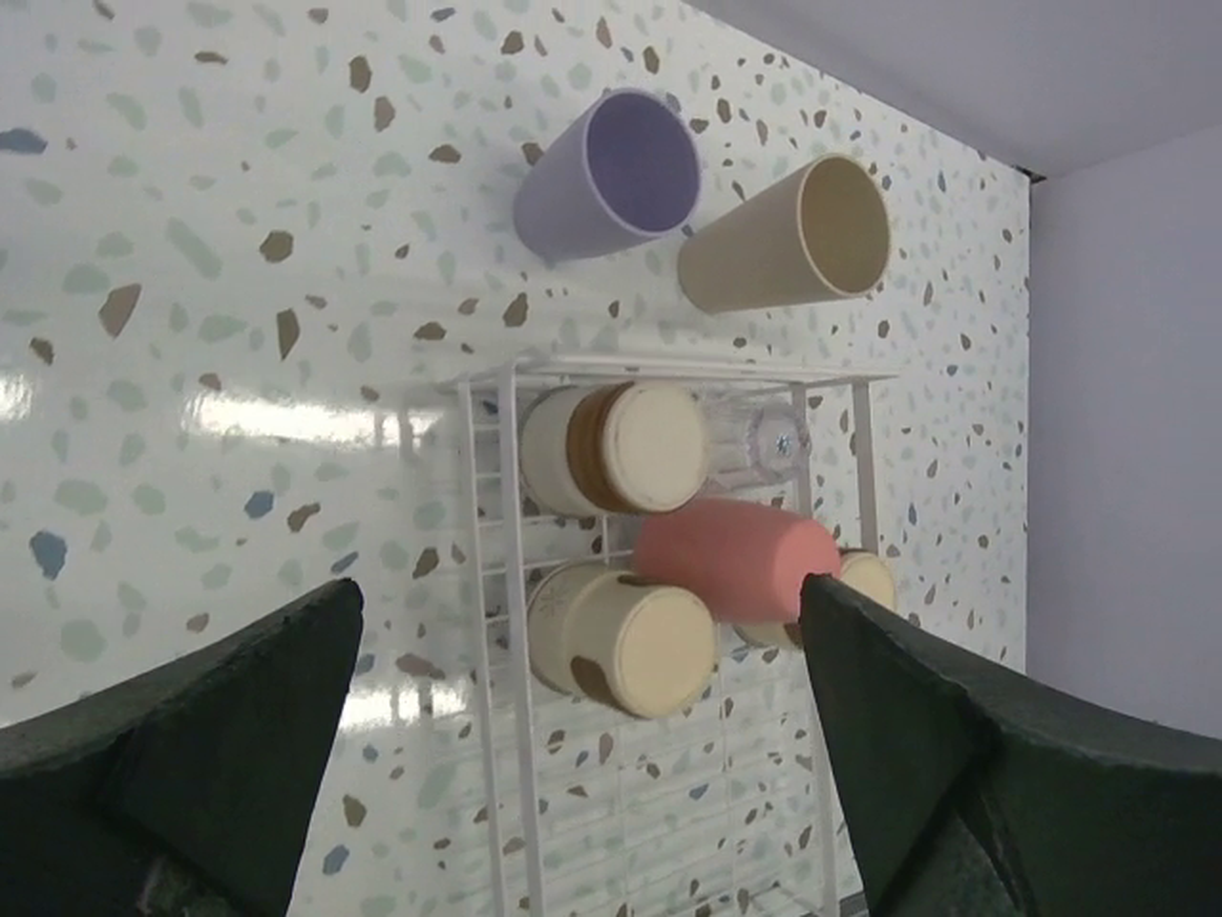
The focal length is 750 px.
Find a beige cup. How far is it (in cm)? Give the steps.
Position in the image: (829, 249)
Edges: (700, 307), (882, 203)
Size in the image = √((882 - 700)² + (307 - 203)²) = 210 px
True size ≈ 13.8 cm
Depth = focal length × true size / size in the image = 750 × 13.8 / 210 = 49.3 cm
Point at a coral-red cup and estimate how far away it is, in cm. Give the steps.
Position in the image: (745, 554)
Edges: (725, 619), (748, 503)
Size in the image = √((748 - 725)² + (619 - 503)²) = 118 px
True size ≈ 6.6 cm
Depth = focal length × true size / size in the image = 750 × 6.6 / 118 = 41.9 cm
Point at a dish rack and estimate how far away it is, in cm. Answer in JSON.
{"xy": [694, 810], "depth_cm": 53.7}
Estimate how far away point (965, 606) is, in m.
0.73
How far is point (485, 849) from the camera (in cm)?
44.7
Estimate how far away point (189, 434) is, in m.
0.36
